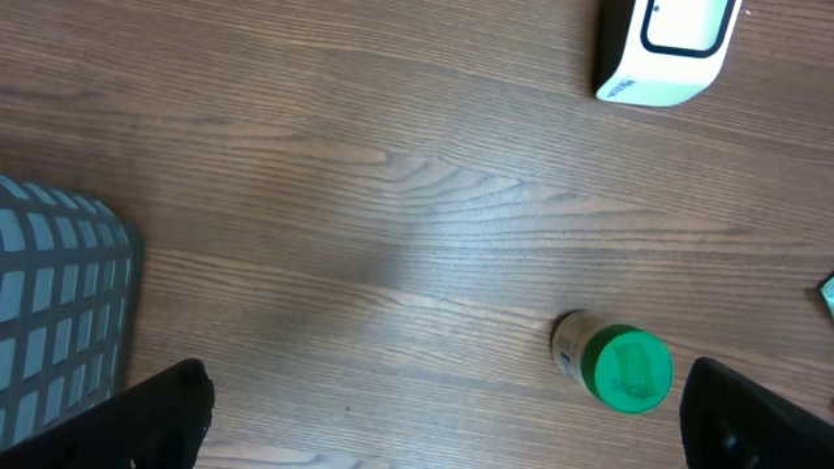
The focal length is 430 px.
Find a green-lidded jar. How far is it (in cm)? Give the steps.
Pixel: (615, 357)
Edges: (595, 397), (627, 324)
Size in pixels = sqrt((627 - 595)**2 + (397 - 324)**2) = 80 px
Actual size ~ 6.2 cm
Distance from the camera = focal length * actual size / size in pixels = 430 * 6.2 / 80 = 33.3 cm
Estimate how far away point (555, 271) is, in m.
0.406
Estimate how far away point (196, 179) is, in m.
0.374
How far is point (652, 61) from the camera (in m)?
0.348
